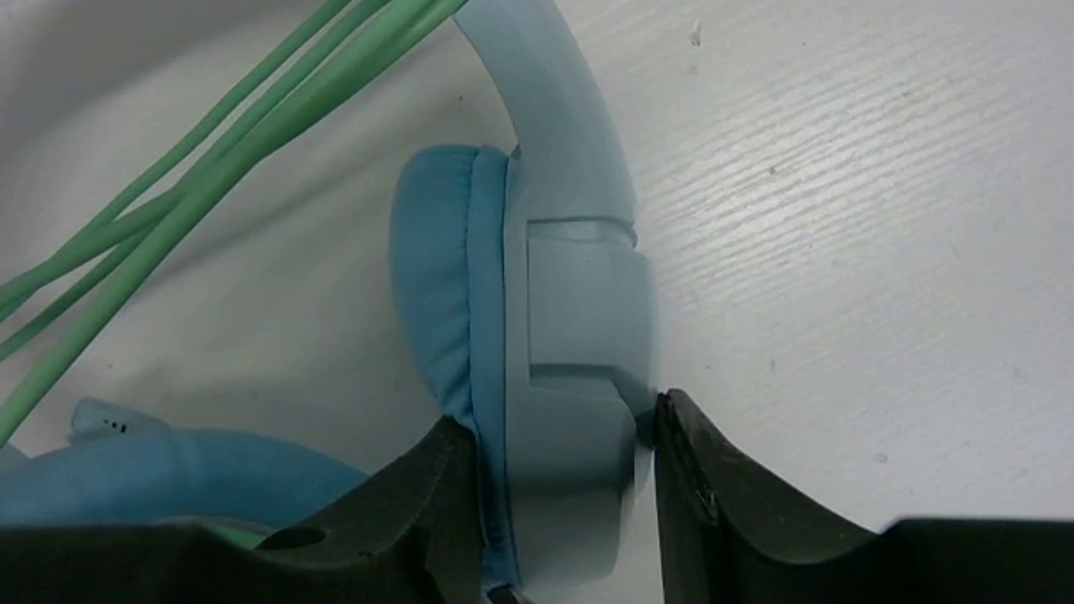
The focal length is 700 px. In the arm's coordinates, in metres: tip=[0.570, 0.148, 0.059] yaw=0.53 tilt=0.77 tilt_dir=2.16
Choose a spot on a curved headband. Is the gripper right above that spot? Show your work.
Curved headband: pixel (537, 25)
Where the gripper would land: (566, 411)
Error right in the picture ≈ -0.001 m
Error up in the picture ≈ 0.069 m
Picture right, in the arm's axes = (cos(yaw), sin(yaw)) = (cos(0.53), sin(0.53)) = (0.863, 0.506)
Picture up, in the arm's axes = (-sin(yaw), cos(yaw)) = (-0.506, 0.863)
Move = error right × picture right + error up × picture up = -0.001 × (0.863, 0.506) + 0.069 × (-0.506, 0.863) = (-0.036, 0.059) m
Goal = tip + move = (0.570, 0.148) + (-0.036, 0.059) = (0.534, 0.207) m
Length of the move = √((-0.036)² + 0.059²) = 0.069 m
Lined up (within 0.02 m)? 0.069 ≥ 0.02, so no
